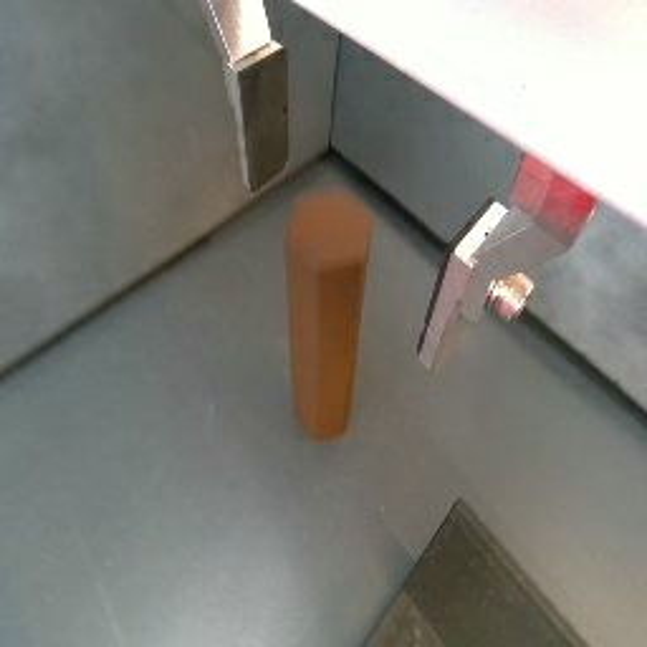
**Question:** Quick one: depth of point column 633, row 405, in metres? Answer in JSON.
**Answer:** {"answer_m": 0.225}

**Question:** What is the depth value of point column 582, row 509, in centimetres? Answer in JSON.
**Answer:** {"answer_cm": 19.7}

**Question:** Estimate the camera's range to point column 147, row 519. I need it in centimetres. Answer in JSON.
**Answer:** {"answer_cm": 19.3}

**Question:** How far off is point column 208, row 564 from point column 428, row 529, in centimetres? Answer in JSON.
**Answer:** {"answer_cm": 10.6}

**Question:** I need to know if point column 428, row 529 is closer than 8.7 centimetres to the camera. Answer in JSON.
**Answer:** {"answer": false}

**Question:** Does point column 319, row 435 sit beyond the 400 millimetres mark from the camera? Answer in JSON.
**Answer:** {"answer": false}

